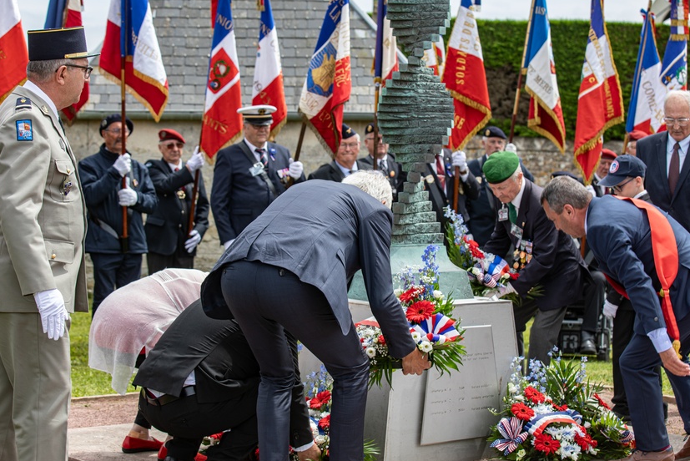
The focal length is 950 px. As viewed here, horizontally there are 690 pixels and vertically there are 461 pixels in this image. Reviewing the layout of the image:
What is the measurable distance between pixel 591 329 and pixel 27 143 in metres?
6.94

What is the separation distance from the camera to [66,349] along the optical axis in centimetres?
404

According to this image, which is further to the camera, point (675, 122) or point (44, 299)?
point (675, 122)

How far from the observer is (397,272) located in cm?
550

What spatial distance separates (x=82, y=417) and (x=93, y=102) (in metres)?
8.15

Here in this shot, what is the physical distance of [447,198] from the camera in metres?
9.40

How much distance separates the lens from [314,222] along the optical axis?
4.34m

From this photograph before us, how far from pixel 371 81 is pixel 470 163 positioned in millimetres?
4269

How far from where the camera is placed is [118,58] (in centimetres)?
946

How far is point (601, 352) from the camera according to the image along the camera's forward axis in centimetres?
966

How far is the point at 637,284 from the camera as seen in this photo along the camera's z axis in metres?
4.94

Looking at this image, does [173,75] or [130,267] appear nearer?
[130,267]

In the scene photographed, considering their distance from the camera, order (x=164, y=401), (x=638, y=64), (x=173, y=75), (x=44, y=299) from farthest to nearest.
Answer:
1. (x=173, y=75)
2. (x=638, y=64)
3. (x=164, y=401)
4. (x=44, y=299)

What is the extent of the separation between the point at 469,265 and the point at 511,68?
44.1 ft

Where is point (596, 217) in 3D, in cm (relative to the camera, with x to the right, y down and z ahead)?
(134, -7, 504)

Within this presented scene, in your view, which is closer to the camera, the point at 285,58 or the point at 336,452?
the point at 336,452

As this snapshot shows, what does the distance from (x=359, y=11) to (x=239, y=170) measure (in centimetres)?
682

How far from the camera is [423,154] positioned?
5819 millimetres

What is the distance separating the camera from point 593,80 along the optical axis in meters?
10.6

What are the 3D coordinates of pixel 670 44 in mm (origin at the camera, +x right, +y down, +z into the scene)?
(3797, -2166, 11007)

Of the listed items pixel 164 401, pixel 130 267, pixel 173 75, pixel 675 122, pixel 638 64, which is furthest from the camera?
pixel 173 75

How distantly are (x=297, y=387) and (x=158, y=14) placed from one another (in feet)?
36.9

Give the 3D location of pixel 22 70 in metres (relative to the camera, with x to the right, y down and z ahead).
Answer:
(-2.92, -1.45, 8.73)
